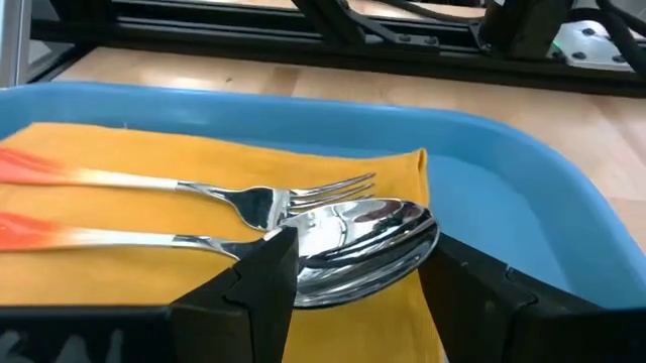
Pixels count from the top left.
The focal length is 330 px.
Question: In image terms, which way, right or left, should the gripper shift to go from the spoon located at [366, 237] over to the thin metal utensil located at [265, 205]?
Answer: left

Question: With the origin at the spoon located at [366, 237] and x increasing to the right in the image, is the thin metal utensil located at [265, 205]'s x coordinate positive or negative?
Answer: negative

